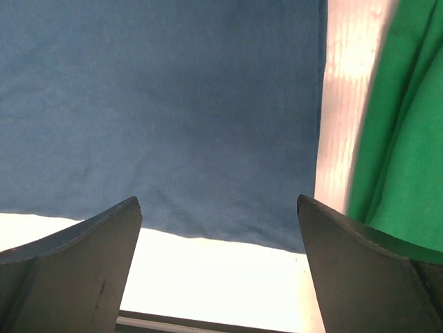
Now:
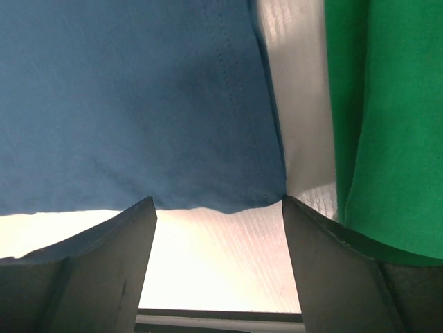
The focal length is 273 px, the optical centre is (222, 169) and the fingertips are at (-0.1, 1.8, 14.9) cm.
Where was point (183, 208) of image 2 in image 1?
[223, 240]
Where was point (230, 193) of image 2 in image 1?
[271, 234]
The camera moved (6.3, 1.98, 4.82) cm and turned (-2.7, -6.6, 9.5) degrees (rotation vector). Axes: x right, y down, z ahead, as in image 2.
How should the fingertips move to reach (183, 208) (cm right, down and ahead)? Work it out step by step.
Same point in image 1: (223, 240)
Lens distortion: small
Corrected for the turn = (223, 240) rotated by (2.7, 6.6, -9.5) degrees = (265, 223)
Parallax in x = 265 - 183 = 82 px
Pixels from centre = 265 - 222 = 43 px
Depth = (focal length × move right - pixels from centre × move ahead) / parallax = (273 × 6.3 - 43 × 4.82) / 82 = (1719.9 - 207.26) / 82 = 1512.64 / 82 = 18.4 cm
Right of the camera = (x - centre x) × depth / focal length = (183 - 222) × 18.4 / 273 = -2.6 cm
Down from the camera = (y - centre y) × depth / focal length = (208 - 169) × 18.4 / 273 = 2.6 cm
Offset = (right, down, depth) - fingertips = (-2.6, 2.6, 18.4) - (-0.1, 1.8, 14.9) = (-2.5, 0.8, 3.5) cm
Would the fingertips close on that exact spot? no
